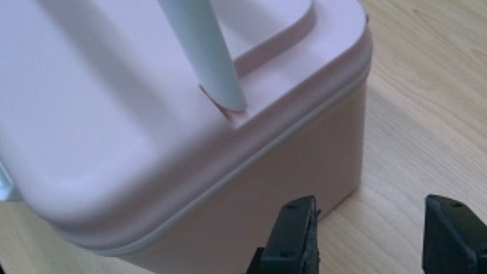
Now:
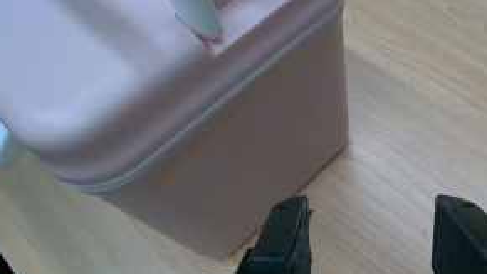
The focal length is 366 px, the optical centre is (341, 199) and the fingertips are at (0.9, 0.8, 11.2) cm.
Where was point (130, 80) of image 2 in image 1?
[149, 155]
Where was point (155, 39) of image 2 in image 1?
[177, 111]
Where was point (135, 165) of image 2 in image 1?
[152, 232]
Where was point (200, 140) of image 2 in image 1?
[215, 204]
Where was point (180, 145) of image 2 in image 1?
[195, 211]
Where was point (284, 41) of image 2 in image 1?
[307, 109]
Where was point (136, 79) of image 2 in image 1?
[156, 154]
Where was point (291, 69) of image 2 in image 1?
[311, 133]
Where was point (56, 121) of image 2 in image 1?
[73, 194]
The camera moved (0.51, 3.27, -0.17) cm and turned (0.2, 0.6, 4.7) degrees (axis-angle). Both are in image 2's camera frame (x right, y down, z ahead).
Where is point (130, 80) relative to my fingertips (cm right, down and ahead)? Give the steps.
Match in image 1: (149, 155)
Lens distortion: small
With the camera's turn undone = (149, 155) rotated by (-0.2, -0.6, -4.7) degrees = (141, 172)
Parallax in y = 172 - 80 = 92 px
Pixels from centre = 172 - 199 = -27 px
Depth = (focal length * move down - pixels from centre * move ahead) / parallax = (366 * 3.27 - (-27) * (-0.17)) / 92 = (1196.82 - 4.59) / 92 = 1192.23 / 92 = 13.0 cm
Right of the camera = (x - centre x) * depth / focal length = (130 - 341) * 13.0 / 366 = -7.5 cm
Down from the camera = (y - centre y) * depth / focal length = (80 - 199) * 13.0 / 366 = -4.2 cm
Offset = (right, down, depth) - fingertips = (-7.5, -4.2, 13.0) - (0.9, 0.8, 11.2) = (-8.4, -5.0, 1.8) cm
Would closing now pinch that exact spot? no
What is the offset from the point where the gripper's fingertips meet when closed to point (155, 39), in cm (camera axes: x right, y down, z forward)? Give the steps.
Match in image 1: (177, 111)
Lens distortion: small
With the camera's turn undone = (177, 111) rotated by (-0.2, -0.6, -4.7) degrees = (166, 126)
Parallax in y = 126 - 39 = 87 px
Pixels from centre = 126 - 199 = -73 px
Depth = (focal length * move down - pixels from centre * move ahead) / parallax = (366 * 3.27 - (-73) * (-0.17)) / 87 = (1196.82 - 12.41) / 87 = 1184.41 / 87 = 13.6 cm
Right of the camera = (x - centre x) * depth / focal length = (155 - 341) * 13.6 / 366 = -6.9 cm
Down from the camera = (y - centre y) * depth / focal length = (39 - 199) * 13.6 / 366 = -5.9 cm
Offset = (right, down, depth) - fingertips = (-6.9, -5.9, 13.6) - (0.9, 0.8, 11.2) = (-7.8, -6.7, 2.4) cm
Would closing now pinch that exact spot? no
